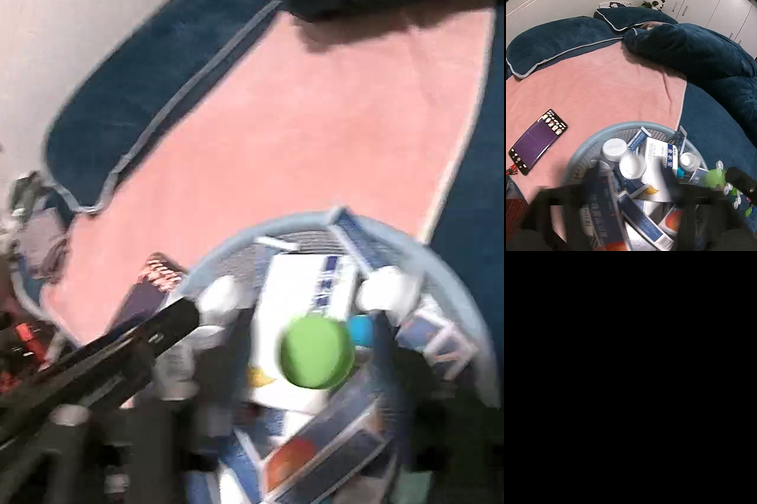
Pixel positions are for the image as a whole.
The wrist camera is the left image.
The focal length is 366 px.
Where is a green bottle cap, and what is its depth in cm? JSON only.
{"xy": [316, 351], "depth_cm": 11.2}
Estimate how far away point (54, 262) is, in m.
0.538
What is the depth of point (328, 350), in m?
0.111
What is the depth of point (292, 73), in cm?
52.1
